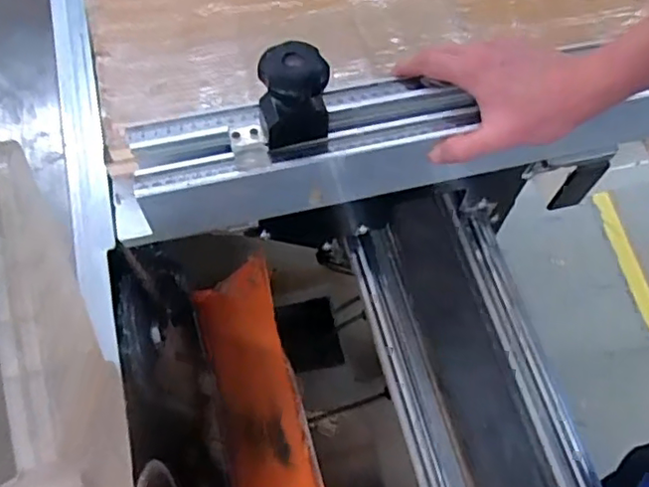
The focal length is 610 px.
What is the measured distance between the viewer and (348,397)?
1.277 meters

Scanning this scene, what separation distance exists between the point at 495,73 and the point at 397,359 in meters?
0.276

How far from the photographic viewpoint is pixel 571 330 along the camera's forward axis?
4.254 ft

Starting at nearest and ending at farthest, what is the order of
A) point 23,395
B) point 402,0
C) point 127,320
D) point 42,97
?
point 23,395, point 127,320, point 42,97, point 402,0

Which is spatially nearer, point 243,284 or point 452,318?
point 452,318

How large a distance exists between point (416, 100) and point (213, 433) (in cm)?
39.7

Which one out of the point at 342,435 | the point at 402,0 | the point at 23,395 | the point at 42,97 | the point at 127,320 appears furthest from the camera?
the point at 342,435

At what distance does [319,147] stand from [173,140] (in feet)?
0.372

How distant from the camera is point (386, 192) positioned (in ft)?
1.708

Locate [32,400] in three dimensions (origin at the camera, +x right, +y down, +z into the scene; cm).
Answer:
(-12.2, 6.5, 25.3)

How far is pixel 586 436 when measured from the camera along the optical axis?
1.258 m

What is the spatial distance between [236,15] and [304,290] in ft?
2.304

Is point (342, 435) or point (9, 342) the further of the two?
point (342, 435)

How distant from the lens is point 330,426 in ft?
4.019

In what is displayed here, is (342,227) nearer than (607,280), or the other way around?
(342,227)

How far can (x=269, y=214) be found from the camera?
19.97 inches

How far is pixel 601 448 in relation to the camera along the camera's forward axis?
4.119 ft

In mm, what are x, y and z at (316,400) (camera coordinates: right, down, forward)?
(-17, 330, 1277)

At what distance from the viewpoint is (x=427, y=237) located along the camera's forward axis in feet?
1.936

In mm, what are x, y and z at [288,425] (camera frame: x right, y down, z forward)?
(-34, 175, 583)

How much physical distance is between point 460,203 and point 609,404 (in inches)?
35.59

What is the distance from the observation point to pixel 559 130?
453 mm

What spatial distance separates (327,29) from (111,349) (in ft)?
1.193
